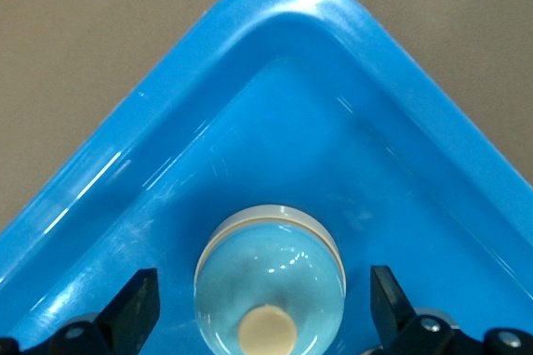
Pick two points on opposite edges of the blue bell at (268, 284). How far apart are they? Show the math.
Real size ≈ 5.6 cm
Edge pixels: (193, 284), (345, 284)
Apparent size = 345 - 193 = 152 px
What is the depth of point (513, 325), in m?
0.161
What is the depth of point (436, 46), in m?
0.151
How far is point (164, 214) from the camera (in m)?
0.152
